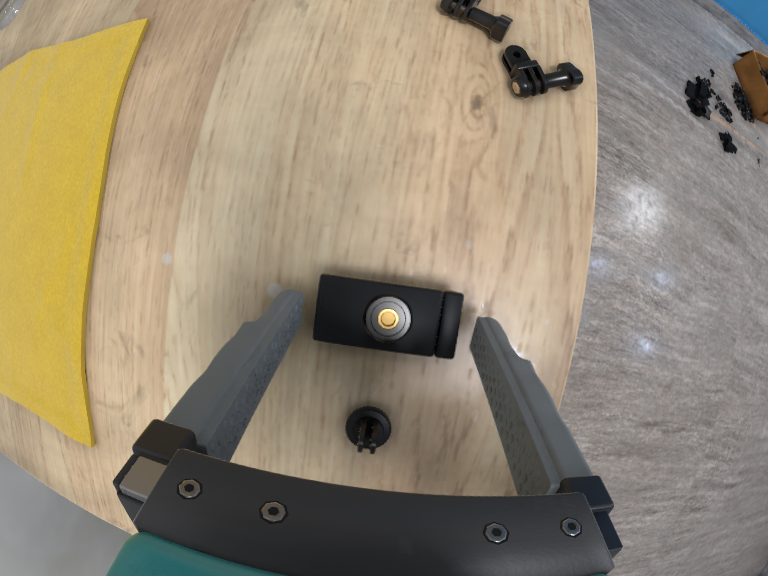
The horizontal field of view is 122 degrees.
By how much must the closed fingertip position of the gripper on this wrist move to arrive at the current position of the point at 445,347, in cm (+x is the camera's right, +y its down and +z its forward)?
(2.7, 1.3, -0.2)

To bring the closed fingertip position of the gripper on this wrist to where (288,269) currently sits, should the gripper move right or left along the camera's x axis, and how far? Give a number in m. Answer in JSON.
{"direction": "left", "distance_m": 0.054}

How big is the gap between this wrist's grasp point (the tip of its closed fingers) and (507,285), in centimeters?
7.2

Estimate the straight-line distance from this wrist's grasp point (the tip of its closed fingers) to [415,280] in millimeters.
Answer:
34

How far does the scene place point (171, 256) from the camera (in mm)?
189

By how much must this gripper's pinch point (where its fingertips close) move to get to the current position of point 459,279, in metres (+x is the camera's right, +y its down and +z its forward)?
(0.038, -0.020, 0.024)

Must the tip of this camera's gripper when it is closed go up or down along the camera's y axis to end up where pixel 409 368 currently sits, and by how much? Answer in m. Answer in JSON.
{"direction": "down", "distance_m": 0.029}

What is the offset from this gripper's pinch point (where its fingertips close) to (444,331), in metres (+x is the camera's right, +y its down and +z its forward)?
(0.026, 0.005, -0.002)

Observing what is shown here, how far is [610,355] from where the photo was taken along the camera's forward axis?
1.09 metres

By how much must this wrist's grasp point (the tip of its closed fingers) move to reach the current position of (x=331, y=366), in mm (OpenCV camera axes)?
(-31, 28, 25)

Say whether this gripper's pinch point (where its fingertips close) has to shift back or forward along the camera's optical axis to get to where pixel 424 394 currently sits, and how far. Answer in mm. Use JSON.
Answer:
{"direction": "forward", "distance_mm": 27}

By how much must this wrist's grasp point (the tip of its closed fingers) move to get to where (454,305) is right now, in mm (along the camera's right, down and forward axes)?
(30, -7, -3)

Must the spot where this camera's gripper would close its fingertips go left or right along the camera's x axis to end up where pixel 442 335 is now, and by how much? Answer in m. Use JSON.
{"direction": "right", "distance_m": 0.025}

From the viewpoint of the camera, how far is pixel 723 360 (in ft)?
3.62

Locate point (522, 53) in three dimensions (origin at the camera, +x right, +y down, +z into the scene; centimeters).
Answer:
(8.4, -14.2, 17.7)

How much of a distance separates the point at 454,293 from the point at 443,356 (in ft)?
0.10

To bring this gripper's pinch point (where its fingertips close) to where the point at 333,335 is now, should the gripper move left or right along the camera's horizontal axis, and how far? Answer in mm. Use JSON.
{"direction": "left", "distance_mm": 25}

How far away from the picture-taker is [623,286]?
3.550ft
